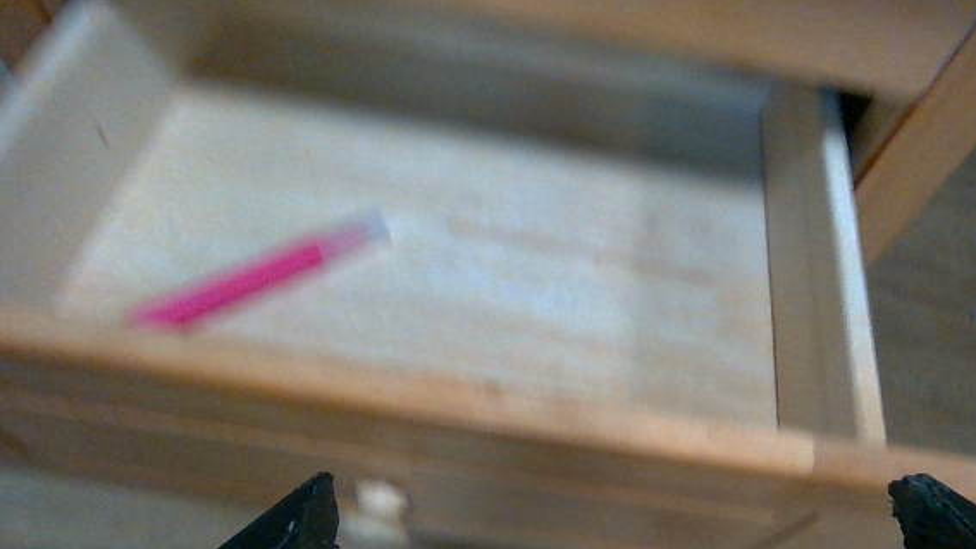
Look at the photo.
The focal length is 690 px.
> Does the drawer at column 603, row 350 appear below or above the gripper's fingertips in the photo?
In the photo, the drawer at column 603, row 350 is above the gripper's fingertips.
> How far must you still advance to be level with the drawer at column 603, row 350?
About 199 mm, forward only.
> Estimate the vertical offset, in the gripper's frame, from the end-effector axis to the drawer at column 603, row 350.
Go 96 mm down.
